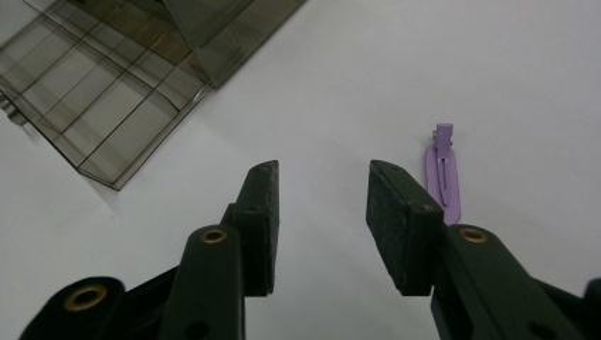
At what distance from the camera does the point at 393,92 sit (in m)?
0.193

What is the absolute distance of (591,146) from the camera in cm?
16.0

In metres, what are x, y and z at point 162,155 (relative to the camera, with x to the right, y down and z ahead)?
(-0.090, -0.010, 0.201)

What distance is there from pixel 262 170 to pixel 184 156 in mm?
117

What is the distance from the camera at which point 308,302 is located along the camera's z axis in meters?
0.150

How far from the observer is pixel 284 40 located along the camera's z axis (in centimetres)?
22.7

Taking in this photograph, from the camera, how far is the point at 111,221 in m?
0.187

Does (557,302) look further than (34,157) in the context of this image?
No

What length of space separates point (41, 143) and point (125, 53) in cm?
9.3

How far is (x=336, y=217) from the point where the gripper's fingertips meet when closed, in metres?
0.057

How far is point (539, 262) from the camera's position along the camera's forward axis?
0.141 metres

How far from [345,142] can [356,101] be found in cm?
3.0

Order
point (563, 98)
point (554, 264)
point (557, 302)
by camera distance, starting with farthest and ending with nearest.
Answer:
point (563, 98) → point (554, 264) → point (557, 302)

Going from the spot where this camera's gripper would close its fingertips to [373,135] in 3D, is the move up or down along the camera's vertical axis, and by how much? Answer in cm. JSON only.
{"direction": "up", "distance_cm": 2.9}

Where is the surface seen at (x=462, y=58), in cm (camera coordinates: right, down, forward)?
(10.5, -7.2, 19.5)

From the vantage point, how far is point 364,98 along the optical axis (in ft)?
0.638

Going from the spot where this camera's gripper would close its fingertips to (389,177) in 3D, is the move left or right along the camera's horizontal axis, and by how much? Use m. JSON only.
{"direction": "right", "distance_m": 0.018}

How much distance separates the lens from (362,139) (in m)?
0.183

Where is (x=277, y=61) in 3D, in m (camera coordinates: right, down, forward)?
(-0.016, -0.078, 0.220)

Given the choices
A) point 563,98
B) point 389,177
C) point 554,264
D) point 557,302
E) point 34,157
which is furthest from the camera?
point 34,157

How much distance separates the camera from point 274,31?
0.231 m

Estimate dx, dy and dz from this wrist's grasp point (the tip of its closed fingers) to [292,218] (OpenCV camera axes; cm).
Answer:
(-1.3, 1.8, 5.7)

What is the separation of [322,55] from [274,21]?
45mm

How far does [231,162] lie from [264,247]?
121 millimetres

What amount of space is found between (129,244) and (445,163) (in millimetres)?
184

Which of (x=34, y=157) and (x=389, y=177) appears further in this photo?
(x=34, y=157)

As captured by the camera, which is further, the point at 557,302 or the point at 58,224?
the point at 58,224
